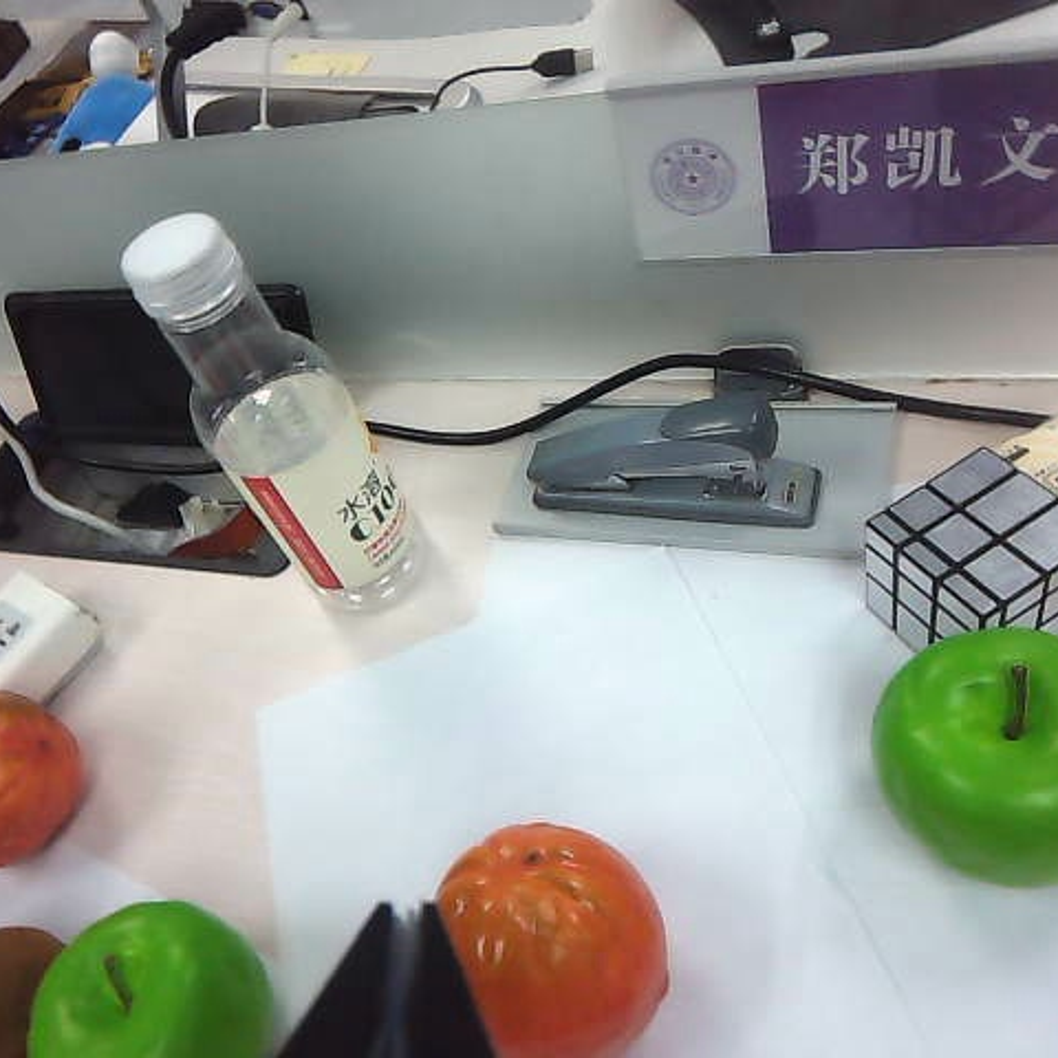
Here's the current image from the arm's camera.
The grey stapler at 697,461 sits 0.443 metres from the camera.
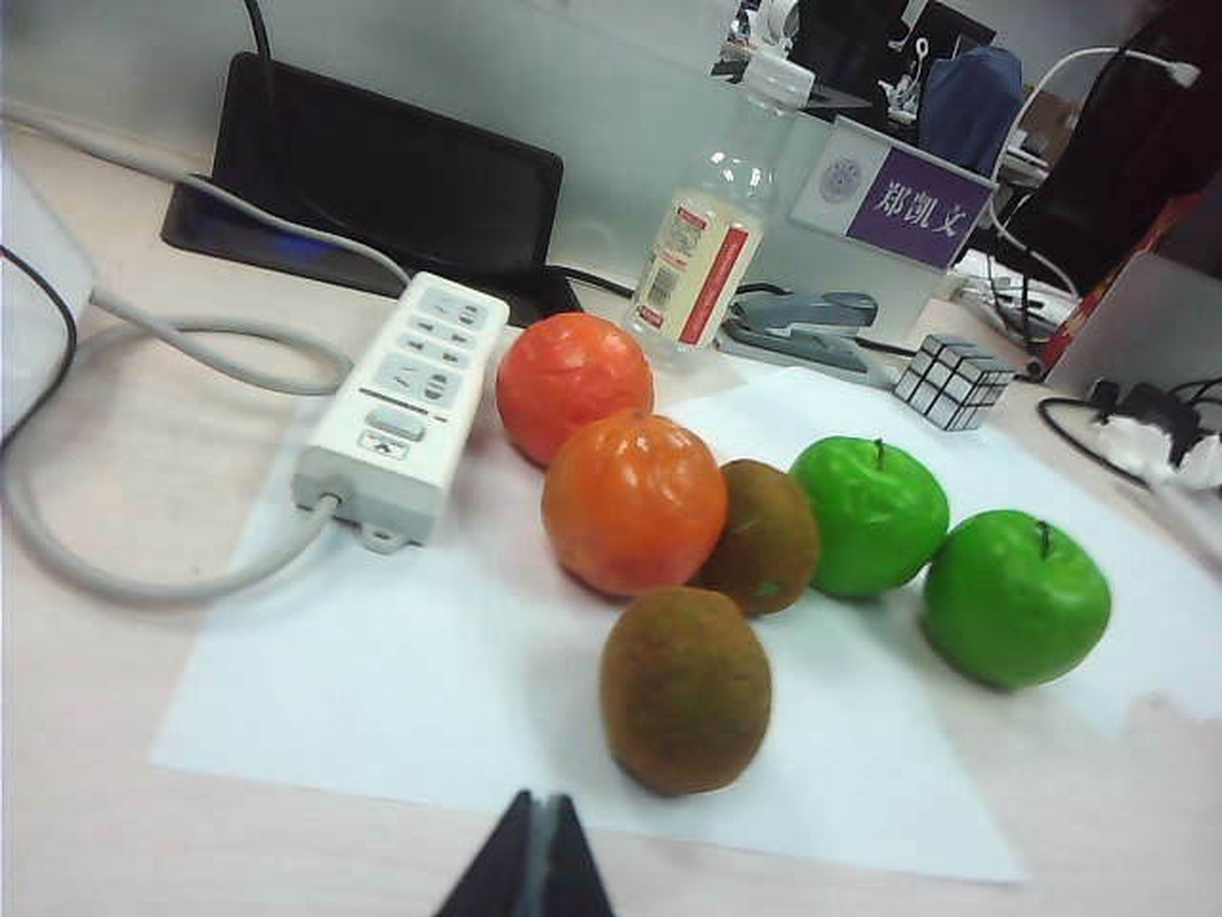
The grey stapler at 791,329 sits 0.700 metres from the camera.
